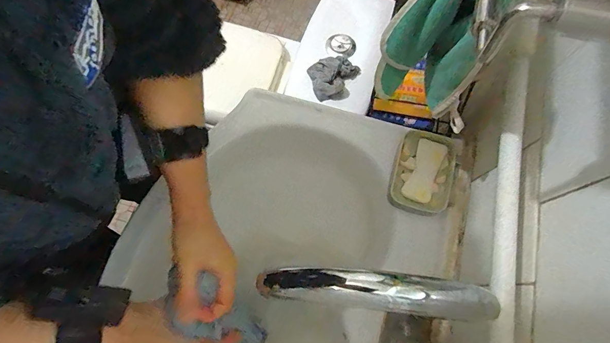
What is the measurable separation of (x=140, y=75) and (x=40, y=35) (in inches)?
6.25

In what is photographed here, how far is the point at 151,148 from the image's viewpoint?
35.5 cm

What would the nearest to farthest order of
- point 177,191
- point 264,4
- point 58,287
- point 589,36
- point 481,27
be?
point 589,36 < point 481,27 < point 58,287 < point 177,191 < point 264,4

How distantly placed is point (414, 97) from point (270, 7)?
1.367 metres

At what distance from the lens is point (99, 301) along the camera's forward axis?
30.9cm

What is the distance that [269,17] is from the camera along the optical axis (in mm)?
1644

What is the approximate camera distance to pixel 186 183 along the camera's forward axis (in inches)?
14.64

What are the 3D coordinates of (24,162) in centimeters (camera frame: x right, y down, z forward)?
(-17.3, -0.6, 20.9)

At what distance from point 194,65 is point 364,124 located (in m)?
0.288

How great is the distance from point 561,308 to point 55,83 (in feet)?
2.248

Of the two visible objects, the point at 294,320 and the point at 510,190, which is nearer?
the point at 510,190

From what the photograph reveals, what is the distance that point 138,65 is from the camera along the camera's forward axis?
322 mm

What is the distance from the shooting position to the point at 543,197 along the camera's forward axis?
32.1 cm

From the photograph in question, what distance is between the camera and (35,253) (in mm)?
287

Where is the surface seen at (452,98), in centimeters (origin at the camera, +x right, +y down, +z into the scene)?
(14.6, -7.3, 32.9)

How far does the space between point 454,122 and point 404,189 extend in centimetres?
15.9

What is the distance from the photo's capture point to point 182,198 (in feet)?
1.212

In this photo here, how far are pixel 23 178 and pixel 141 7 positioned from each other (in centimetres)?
16.6

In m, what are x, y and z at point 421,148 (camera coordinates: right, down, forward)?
(0.182, -0.036, 0.519)

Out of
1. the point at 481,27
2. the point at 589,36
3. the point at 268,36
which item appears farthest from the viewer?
the point at 268,36

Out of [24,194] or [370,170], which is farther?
[370,170]

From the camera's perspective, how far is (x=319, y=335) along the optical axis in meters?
0.576

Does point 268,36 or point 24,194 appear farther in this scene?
point 268,36
